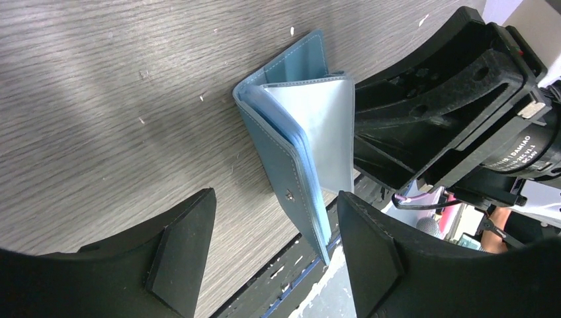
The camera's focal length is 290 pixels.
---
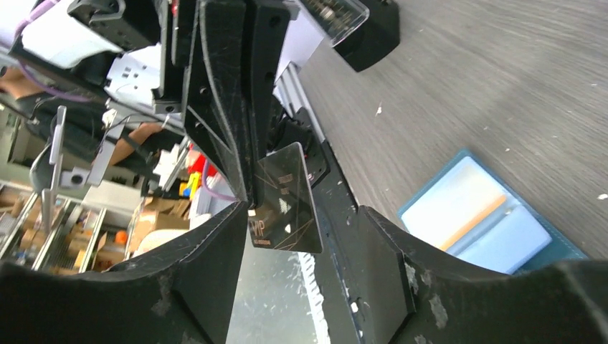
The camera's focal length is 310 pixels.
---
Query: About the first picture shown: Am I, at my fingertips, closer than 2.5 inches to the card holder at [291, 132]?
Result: Yes.
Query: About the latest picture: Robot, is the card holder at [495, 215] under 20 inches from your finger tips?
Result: Yes.
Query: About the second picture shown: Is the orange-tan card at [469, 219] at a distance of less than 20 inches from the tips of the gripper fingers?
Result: Yes.
